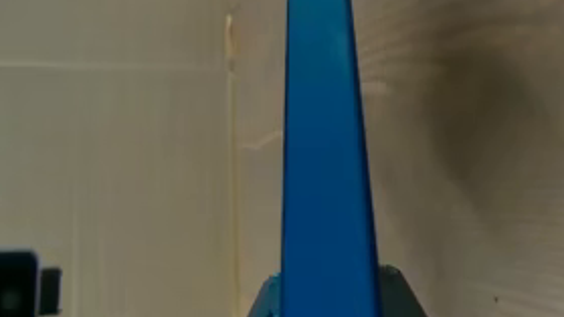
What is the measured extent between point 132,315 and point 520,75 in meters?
0.686

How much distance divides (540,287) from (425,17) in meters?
0.193

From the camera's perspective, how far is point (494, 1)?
359mm

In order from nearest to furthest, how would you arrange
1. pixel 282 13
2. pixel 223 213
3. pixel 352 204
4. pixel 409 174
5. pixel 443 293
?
pixel 352 204 < pixel 443 293 < pixel 409 174 < pixel 282 13 < pixel 223 213

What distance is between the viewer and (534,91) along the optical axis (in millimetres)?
329

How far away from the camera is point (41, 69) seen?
872 mm

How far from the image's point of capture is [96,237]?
883 millimetres

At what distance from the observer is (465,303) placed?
0.394 metres

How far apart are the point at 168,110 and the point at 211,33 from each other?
5.15 inches

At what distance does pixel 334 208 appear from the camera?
0.244 feet

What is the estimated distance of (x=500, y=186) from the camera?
35.8 cm

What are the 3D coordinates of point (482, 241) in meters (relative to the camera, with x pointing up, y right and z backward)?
(-0.047, 0.115, -0.376)

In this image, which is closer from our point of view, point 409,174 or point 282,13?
point 409,174

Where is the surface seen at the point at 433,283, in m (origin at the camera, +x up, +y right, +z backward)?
(-0.080, 0.099, -0.430)

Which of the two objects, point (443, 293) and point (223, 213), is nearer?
point (443, 293)

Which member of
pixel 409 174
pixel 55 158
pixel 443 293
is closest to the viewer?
pixel 443 293

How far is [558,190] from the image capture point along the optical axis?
1.028 feet

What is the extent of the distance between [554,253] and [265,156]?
0.497m

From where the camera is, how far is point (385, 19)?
49.3cm

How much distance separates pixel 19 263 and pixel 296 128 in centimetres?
25.4

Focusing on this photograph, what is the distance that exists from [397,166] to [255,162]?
38.5cm

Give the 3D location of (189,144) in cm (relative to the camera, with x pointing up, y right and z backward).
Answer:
(2.2, -12.9, -93.7)
